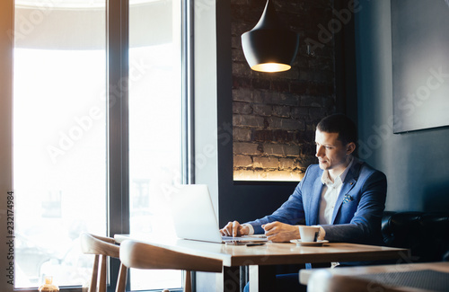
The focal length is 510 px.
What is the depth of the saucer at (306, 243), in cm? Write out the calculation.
Edge pixels: (289, 242), (328, 243)
Real size ~ 15.5 cm
Size in pixels = sqrt((328 - 289)**2 + (243 - 242)**2) = 39 px
Distance = focal length * real size / size in pixels = 510 * 15.5 / 39 = 202.7 cm
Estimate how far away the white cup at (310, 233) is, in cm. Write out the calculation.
Edge pixels: (299, 230), (320, 230)
Real size ~ 8.6 cm
Size in pixels = 320 - 299 = 21 px
Distance = focal length * real size / size in pixels = 510 * 8.6 / 21 = 208.9 cm
